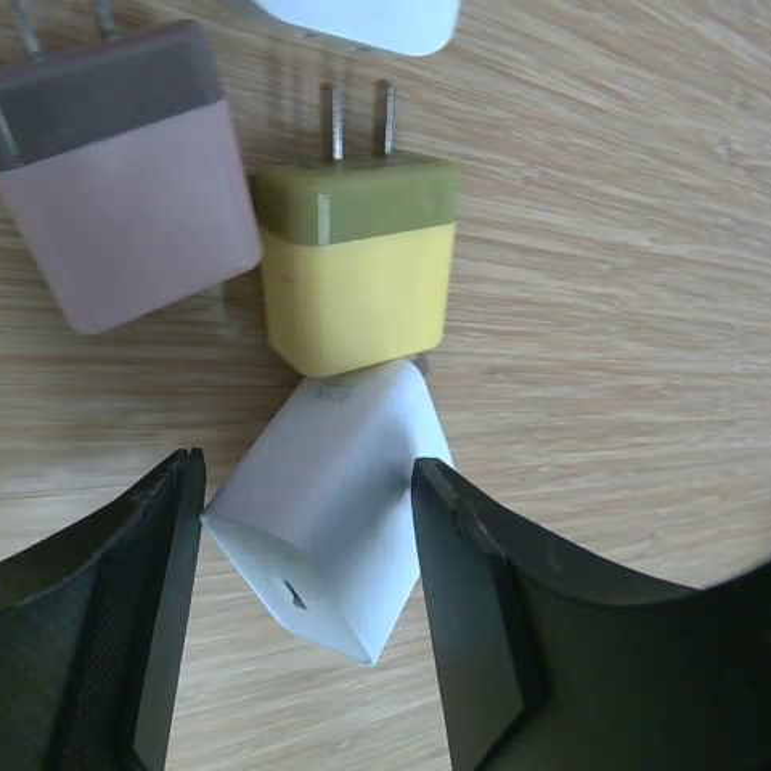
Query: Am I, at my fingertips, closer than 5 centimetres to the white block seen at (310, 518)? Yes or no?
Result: Yes.
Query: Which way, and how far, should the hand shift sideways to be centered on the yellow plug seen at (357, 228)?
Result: Right by 0.4 inches.
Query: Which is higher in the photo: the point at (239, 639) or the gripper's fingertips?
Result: The gripper's fingertips.
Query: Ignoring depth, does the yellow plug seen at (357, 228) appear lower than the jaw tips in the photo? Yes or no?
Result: No.
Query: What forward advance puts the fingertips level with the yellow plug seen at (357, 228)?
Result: Roughly 1.0 inches.
